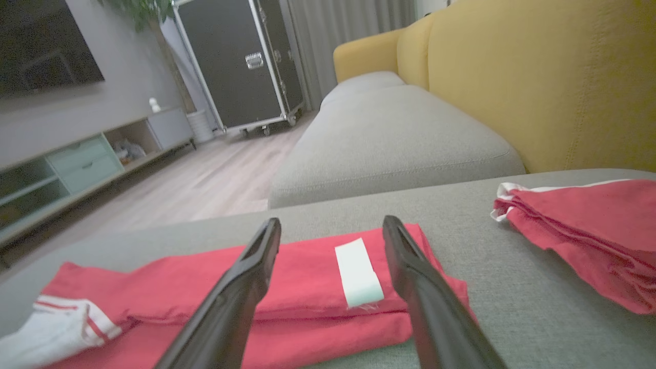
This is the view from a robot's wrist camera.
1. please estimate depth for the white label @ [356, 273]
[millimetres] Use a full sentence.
The white label @ [356, 273] is at a depth of 190 mm.
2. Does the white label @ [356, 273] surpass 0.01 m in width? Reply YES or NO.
YES.
